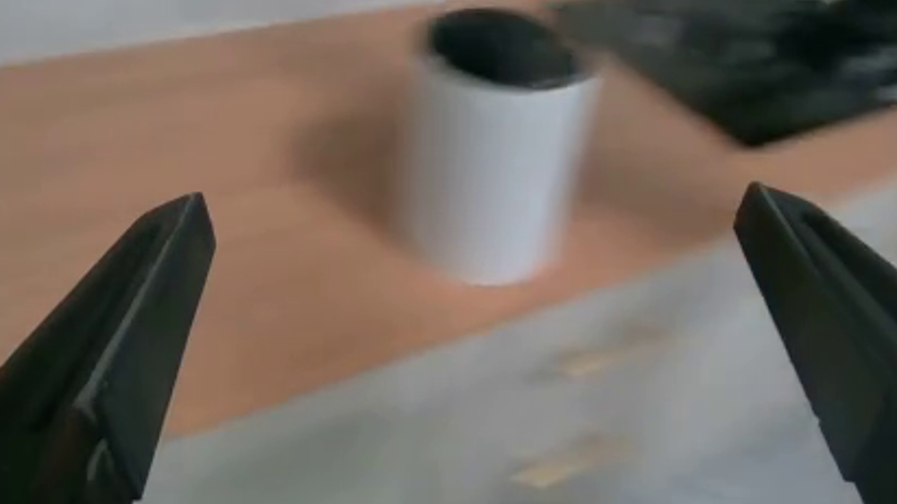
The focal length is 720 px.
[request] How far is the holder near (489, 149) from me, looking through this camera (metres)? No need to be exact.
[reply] 0.54 m
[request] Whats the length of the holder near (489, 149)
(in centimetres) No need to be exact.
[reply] 23 cm
